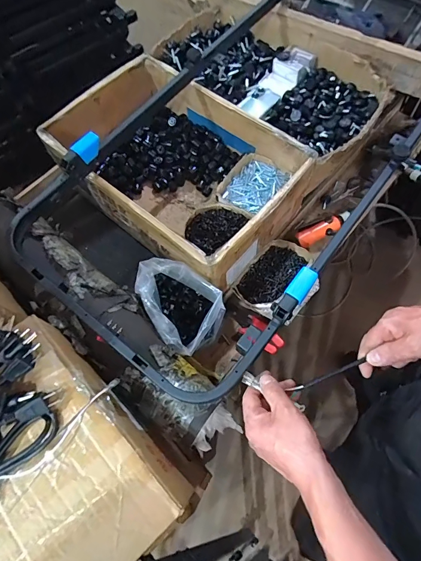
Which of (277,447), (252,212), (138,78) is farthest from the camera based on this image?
(138,78)

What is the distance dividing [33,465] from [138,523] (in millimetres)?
148

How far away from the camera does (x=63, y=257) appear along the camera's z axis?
0.620 meters

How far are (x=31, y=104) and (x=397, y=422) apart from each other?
1666 millimetres

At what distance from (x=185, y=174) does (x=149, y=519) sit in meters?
0.743

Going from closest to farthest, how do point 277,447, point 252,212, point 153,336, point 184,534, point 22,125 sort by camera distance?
point 277,447
point 153,336
point 252,212
point 184,534
point 22,125

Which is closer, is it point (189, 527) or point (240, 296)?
point (240, 296)

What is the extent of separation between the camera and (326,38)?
2.997 ft

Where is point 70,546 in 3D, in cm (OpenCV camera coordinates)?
(-15.9, 30.4, 39.8)

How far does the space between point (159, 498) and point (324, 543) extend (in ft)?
0.606

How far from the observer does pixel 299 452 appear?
1.343 ft

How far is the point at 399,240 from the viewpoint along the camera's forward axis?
5.124 ft

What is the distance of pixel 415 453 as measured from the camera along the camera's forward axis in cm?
43.5

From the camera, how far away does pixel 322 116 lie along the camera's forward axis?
91.2 centimetres

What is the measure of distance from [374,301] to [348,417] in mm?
478

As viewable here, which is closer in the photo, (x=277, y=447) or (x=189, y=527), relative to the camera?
(x=277, y=447)

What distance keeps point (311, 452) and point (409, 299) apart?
4.207ft

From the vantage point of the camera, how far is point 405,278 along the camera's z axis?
1489 mm

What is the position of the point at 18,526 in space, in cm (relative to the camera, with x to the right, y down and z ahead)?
(-22.5, 28.9, 41.0)

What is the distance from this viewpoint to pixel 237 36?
104.8cm

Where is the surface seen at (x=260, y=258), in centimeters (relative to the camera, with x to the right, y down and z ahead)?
(11.1, -5.0, 77.9)

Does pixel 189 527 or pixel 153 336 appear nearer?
pixel 153 336

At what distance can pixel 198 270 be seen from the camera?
2.185 ft
